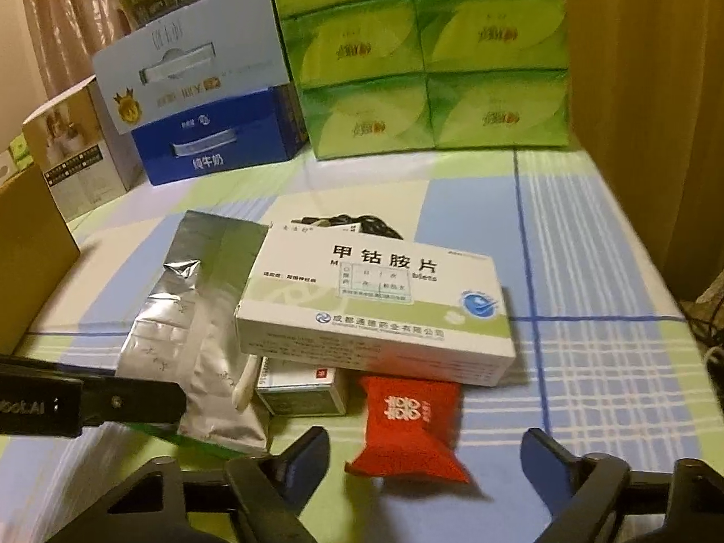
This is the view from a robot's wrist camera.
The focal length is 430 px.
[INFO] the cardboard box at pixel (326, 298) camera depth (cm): 17.9
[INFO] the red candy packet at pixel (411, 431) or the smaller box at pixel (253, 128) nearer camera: red candy packet
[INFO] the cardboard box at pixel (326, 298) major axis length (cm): 12.0
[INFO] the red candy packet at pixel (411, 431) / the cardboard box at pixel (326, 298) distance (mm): 67
